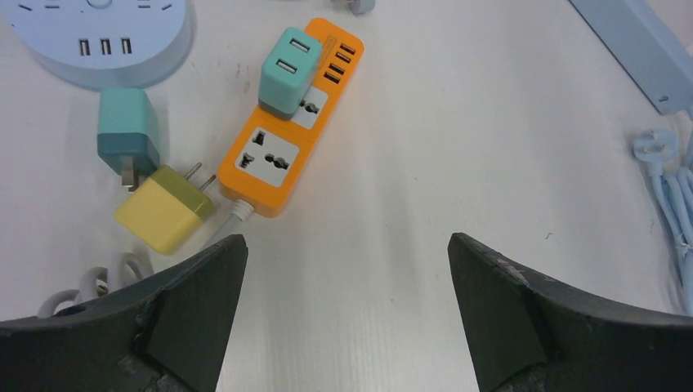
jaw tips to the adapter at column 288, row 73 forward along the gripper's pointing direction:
10.9 cm.
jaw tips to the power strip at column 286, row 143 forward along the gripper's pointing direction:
10.5 cm.
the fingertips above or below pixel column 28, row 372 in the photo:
Above.
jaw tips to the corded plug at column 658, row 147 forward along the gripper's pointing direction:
18.6 cm.
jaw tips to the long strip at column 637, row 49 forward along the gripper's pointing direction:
29.6 cm.
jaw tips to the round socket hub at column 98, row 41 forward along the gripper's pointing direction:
14.6 cm.
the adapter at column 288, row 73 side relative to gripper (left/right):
Left.
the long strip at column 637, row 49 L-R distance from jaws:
Right: 32.5 cm.
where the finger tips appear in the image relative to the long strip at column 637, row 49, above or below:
Below.
